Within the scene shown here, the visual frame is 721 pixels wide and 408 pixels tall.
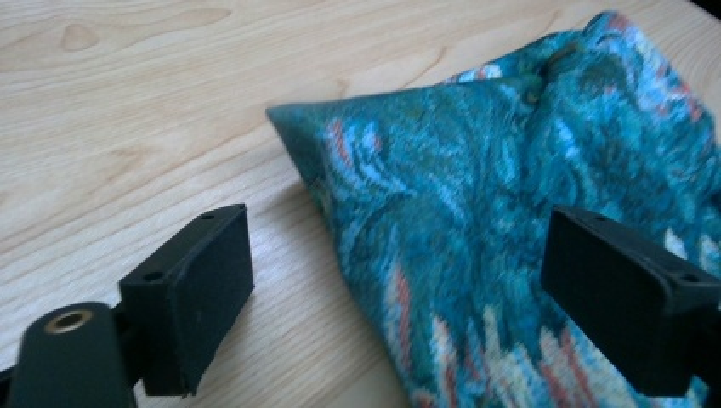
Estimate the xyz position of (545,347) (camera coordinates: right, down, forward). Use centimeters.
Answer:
(4.3, 3.4, 8.6)

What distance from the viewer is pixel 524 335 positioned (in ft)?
0.287

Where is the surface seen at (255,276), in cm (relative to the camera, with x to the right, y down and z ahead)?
(-2.9, 2.0, 10.3)

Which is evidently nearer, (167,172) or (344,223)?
(344,223)

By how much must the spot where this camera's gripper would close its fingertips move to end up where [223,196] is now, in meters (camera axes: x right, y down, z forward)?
(-0.052, -0.010, 0.001)

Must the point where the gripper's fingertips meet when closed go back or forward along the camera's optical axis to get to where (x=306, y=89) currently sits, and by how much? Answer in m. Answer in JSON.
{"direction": "forward", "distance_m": 0.034}

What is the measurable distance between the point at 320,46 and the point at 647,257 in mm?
144

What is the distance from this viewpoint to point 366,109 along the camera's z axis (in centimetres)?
9.2

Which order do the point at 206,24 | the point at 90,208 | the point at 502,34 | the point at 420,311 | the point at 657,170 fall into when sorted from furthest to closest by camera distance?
the point at 502,34
the point at 206,24
the point at 657,170
the point at 90,208
the point at 420,311

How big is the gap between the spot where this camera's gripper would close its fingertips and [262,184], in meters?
0.044

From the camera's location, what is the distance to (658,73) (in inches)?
5.54

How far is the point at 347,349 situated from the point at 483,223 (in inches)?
1.95

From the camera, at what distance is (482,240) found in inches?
3.79

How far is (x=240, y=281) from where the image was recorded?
0.084 m

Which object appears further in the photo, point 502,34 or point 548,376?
point 502,34

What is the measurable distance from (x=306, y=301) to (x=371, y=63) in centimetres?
11.2

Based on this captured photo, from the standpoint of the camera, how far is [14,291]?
8.8 cm

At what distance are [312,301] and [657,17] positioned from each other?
0.334 metres

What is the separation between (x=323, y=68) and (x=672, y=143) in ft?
0.450

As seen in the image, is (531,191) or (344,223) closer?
(344,223)

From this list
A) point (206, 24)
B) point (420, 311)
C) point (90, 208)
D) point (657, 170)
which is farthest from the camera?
point (206, 24)

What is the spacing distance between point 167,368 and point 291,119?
5.9cm

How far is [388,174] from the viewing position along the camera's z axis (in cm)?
8.9

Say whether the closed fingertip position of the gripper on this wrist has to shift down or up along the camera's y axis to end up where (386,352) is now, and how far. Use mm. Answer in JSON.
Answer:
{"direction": "down", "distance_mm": 33}

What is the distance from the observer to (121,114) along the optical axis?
0.121m

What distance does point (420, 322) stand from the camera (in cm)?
7.9

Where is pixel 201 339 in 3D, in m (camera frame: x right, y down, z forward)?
(-0.029, 0.024, 0.066)
